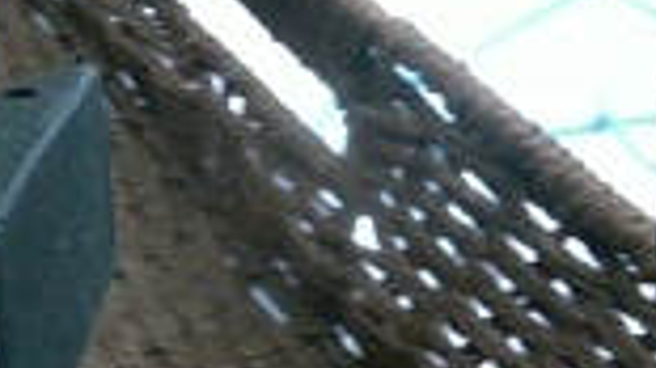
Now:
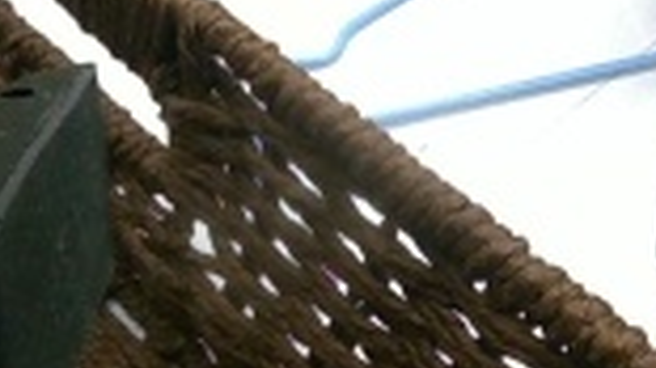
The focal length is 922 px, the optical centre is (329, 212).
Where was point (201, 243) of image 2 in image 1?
[364, 237]
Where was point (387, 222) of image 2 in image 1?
[561, 228]
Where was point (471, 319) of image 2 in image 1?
[636, 318]
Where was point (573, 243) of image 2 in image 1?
out of view
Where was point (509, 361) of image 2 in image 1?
out of view
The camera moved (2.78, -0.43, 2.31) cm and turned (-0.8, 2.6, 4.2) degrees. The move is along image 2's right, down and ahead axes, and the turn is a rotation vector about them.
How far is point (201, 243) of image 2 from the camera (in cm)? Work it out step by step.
Match in image 1: (364, 237)
Lens distortion: small
Corrected for the turn = (364, 237) rotated by (0.8, -2.6, -4.2) degrees = (323, 223)
Disparity in x = 323 - 201 = 122 px
Pixels from centre = 323 - 329 = -6 px
Depth = (focal length · move right - pixels from centre · move ahead) / disparity = (922 · 2.78 - (-6) · 2.31) / 122 = (2563.16 - (-13.86)) / 122 = 2577.02 / 122 = 21.1 cm
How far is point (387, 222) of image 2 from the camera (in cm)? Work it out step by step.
Match in image 1: (561, 228)
Lens distortion: small
Corrected for the turn = (561, 228) rotated by (0.8, -2.6, -4.2) degrees = (517, 200)
Disparity in x = 517 - 387 = 130 px
Pixels from centre = 517 - 329 = 188 px
Depth = (focal length · move right - pixels from centre · move ahead) / disparity = (922 · 2.78 - 188 · 2.31) / 130 = (2563.16 - 434.28) / 130 = 2128.88 / 130 = 16.4 cm
